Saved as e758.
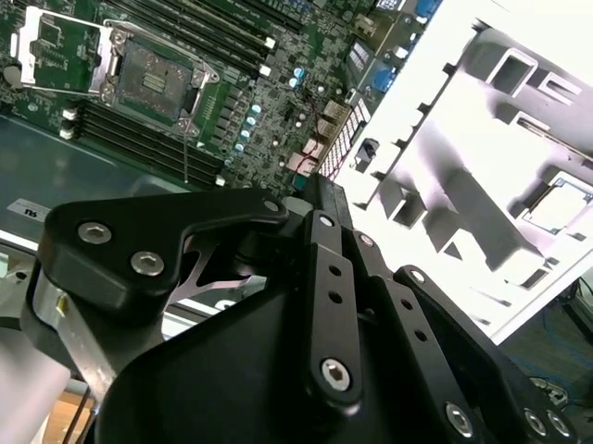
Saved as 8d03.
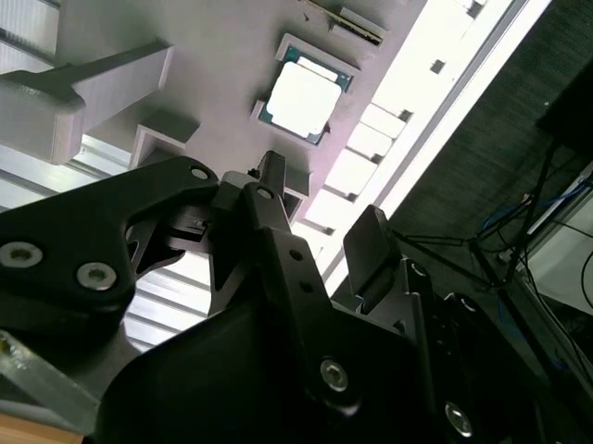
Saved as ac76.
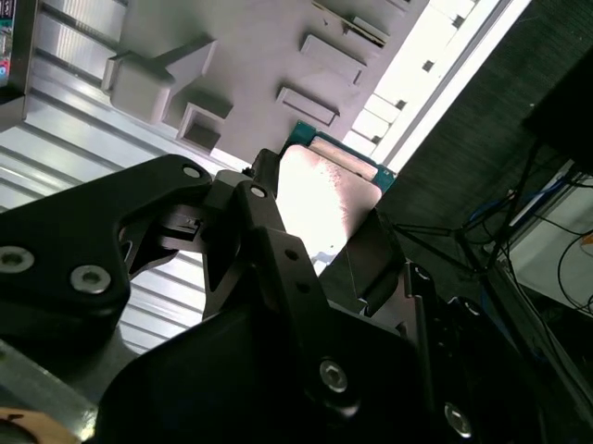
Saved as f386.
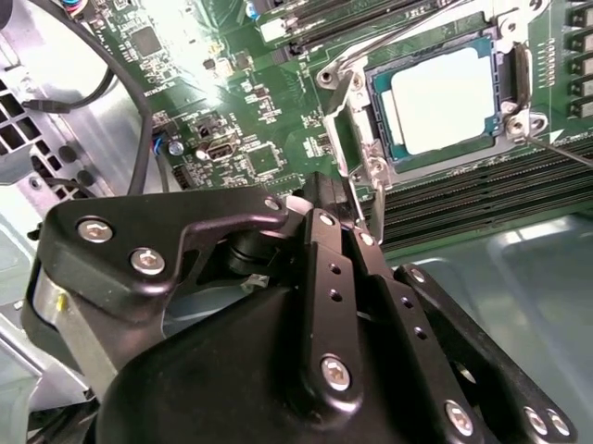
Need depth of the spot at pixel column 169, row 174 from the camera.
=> 0.212 m
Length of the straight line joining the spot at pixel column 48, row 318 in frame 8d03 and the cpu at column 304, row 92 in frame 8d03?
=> 0.221 m
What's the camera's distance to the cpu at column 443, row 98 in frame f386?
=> 0.172 m
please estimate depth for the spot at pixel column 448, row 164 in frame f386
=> 0.197 m
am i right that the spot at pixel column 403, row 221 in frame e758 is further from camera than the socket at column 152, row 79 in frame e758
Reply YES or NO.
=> YES
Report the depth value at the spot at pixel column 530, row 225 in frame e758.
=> 0.396 m
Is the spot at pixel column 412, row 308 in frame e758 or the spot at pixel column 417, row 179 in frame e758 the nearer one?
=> the spot at pixel column 412, row 308 in frame e758
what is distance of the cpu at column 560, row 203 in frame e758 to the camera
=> 0.374 m
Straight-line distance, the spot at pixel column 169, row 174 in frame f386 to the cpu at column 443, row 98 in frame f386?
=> 0.152 m
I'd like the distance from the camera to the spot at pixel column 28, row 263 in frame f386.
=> 0.140 m
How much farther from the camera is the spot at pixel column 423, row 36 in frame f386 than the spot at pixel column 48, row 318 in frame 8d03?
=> 0.103 m
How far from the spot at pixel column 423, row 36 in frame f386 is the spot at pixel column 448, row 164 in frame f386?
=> 0.067 m
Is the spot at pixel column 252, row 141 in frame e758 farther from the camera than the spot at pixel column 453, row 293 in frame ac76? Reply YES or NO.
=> NO
